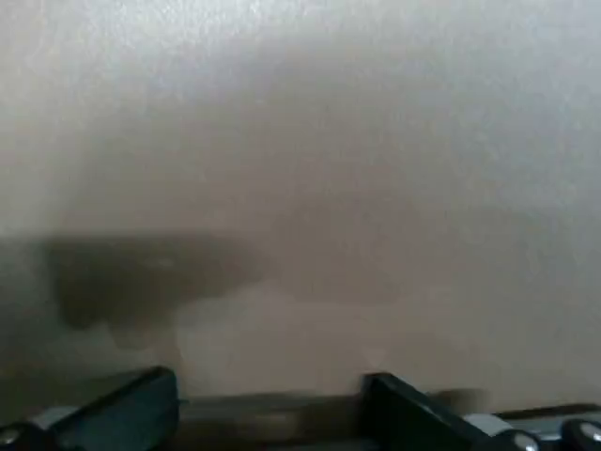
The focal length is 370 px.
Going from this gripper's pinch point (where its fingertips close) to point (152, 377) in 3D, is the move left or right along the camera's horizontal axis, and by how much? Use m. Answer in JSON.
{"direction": "left", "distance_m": 0.040}

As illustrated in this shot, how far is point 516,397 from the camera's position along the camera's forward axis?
12.2 cm

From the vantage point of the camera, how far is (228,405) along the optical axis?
128 mm

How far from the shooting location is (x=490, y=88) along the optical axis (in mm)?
96

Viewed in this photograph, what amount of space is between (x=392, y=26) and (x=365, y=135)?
0.091ft

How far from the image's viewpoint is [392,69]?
0.096 m

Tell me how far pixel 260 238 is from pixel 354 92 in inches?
1.94

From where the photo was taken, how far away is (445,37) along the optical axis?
0.305ft

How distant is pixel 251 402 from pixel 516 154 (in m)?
0.116

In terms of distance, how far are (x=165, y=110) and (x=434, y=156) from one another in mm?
76

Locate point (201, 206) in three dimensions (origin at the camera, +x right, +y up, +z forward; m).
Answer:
(-0.030, 0.007, 0.109)

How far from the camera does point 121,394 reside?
107mm

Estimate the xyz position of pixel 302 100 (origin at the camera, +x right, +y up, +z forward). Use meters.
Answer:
(0.000, 0.036, 0.099)

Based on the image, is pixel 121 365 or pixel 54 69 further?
pixel 121 365

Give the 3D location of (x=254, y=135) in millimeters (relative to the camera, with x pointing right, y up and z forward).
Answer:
(-14, 27, 102)

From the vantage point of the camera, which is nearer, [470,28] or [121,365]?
[470,28]

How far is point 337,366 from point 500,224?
6.8 cm

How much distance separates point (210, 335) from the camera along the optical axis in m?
0.121

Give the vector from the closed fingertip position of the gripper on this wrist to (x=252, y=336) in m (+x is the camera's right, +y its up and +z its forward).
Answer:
(-0.008, 0.016, -0.036)

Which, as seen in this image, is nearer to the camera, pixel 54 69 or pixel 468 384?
pixel 54 69

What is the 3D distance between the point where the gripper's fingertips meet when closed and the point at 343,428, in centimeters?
4.1

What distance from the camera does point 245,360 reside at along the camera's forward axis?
0.123 m

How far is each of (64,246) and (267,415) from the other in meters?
0.089

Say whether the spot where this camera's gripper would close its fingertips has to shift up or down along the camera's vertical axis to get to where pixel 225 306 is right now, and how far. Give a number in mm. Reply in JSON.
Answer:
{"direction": "up", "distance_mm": 26}

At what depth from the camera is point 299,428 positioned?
0.130m
